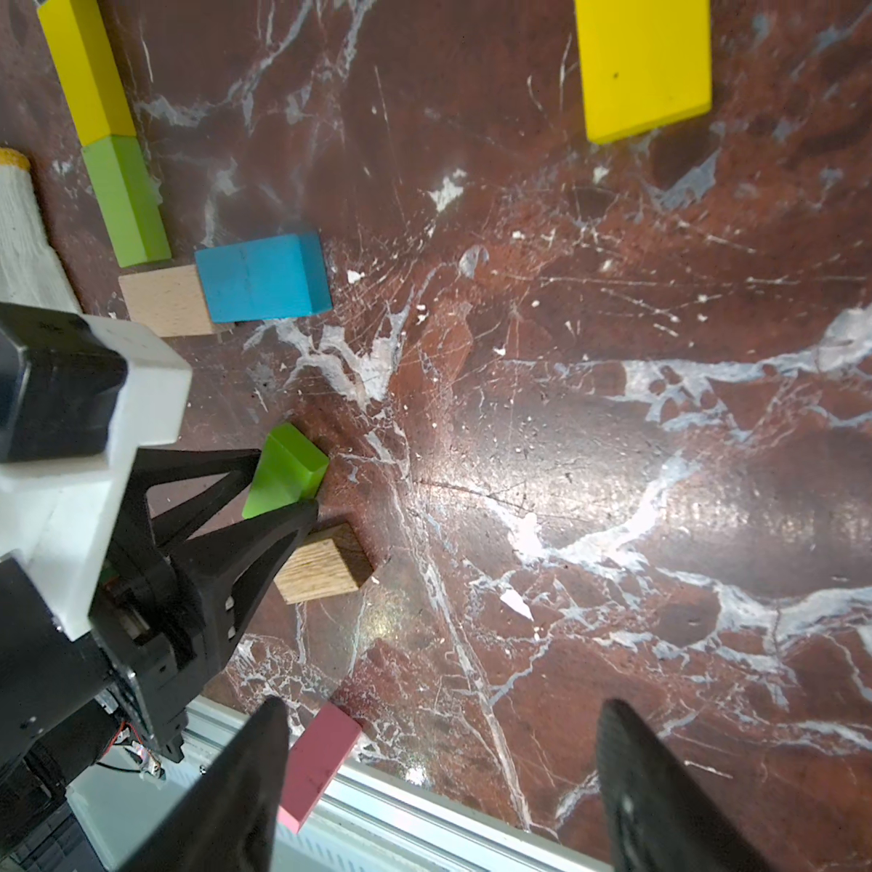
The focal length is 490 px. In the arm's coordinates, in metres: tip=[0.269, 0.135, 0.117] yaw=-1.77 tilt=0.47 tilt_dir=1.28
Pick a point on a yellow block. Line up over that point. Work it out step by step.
Yellow block: at (642, 41)
Where the gripper would land: (577, 467)
Gap right in the picture ≈ 0.005 m
Gap up in the picture ≈ 0.119 m
Picture right, in the arm's axes = (cos(yaw), sin(yaw)) = (cos(-1.77), sin(-1.77)) = (-0.198, -0.980)
Picture up, in the arm's axes = (-sin(yaw), cos(yaw)) = (0.980, -0.198)
Move = gap right × picture right + gap up × picture up = 0.005 × (-0.198, -0.980) + 0.119 × (0.980, -0.198) = (0.116, -0.028) m
New position = tip + move = (0.269, 0.135) + (0.116, -0.028) = (0.385, 0.107) m
Distance to move = √(0.116² + (-0.028)²) = 0.119 m
Lined up before moving (within 0.02 m)? 0.119 ≥ 0.02, so no
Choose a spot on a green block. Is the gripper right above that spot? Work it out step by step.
Green block: at (114, 161)
Where the gripper would land: (577, 467)
Gap right in the picture ≈ -0.214 m
Gap up in the picture ≈ 0.100 m
Picture right, in the arm's axes = (cos(yaw), sin(yaw)) = (cos(-1.77), sin(-1.77)) = (-0.198, -0.980)
Picture up, in the arm's axes = (-sin(yaw), cos(yaw)) = (0.980, -0.198)
Move = gap right × picture right + gap up × picture up = -0.214 × (-0.198, -0.980) + 0.100 × (0.980, -0.198) = (0.140, 0.190) m
New position = tip + move = (0.269, 0.135) + (0.140, 0.190) = (0.409, 0.325) m
Distance to move = √(0.140² + 0.190²) = 0.236 m
Lined up (within 0.02 m)? 0.236 ≥ 0.02, so no
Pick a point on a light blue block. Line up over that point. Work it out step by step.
Light blue block: at (260, 280)
Where the gripper would land: (577, 467)
Gap right in the picture ≈ -0.134 m
Gap up in the picture ≈ 0.057 m
Picture right, in the arm's axes = (cos(yaw), sin(yaw)) = (cos(-1.77), sin(-1.77)) = (-0.198, -0.980)
Picture up, in the arm's axes = (-sin(yaw), cos(yaw)) = (0.980, -0.198)
Move = gap right × picture right + gap up × picture up = -0.134 × (-0.198, -0.980) + 0.057 × (0.980, -0.198) = (0.082, 0.120) m
New position = tip + move = (0.269, 0.135) + (0.082, 0.120) = (0.351, 0.255) m
Distance to move = √(0.082² + 0.120²) = 0.145 m
Lined up before moving (within 0.02 m)? 0.145 ≥ 0.02, so no
